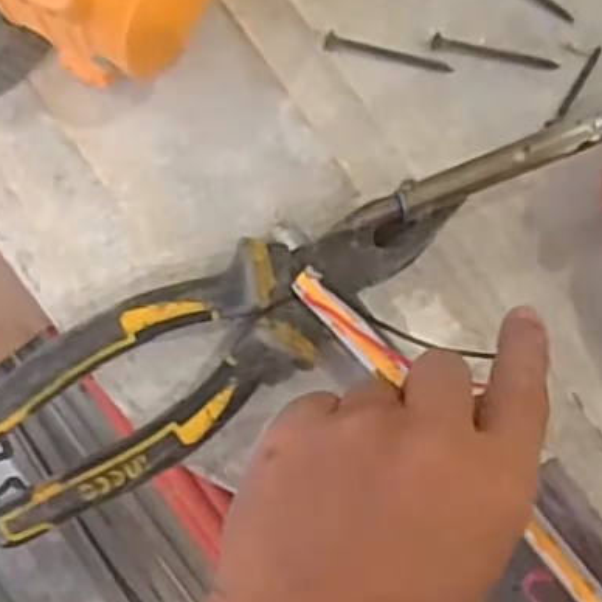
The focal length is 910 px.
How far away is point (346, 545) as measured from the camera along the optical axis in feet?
0.82

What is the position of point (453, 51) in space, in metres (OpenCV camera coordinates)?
(0.056, -0.092, 0.353)

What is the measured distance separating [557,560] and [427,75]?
18.6 centimetres

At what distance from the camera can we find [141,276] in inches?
13.23

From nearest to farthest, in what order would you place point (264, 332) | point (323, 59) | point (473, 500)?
point (473, 500), point (264, 332), point (323, 59)

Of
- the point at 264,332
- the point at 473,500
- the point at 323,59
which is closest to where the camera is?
the point at 473,500

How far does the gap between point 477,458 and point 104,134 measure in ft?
0.60

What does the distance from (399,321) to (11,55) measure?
175mm

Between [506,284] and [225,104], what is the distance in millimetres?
125

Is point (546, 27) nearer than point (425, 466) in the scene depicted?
No

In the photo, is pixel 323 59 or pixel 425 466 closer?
pixel 425 466

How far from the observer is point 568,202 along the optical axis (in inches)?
14.04

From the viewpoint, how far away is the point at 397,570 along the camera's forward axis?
24.7cm

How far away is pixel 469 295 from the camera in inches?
13.93

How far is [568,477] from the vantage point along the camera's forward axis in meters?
0.36

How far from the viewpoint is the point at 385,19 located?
1.148 ft

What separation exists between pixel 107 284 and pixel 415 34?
14.7 centimetres

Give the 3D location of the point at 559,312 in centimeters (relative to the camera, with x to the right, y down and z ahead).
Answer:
(9.7, 0.5, 35.7)

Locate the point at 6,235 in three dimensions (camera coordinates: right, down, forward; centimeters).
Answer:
(-10.9, -2.5, 33.0)

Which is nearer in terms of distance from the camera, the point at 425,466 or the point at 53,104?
the point at 425,466

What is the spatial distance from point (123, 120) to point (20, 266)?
0.07m

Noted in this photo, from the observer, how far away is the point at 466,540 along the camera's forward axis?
250 millimetres

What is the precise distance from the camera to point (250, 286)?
313 millimetres
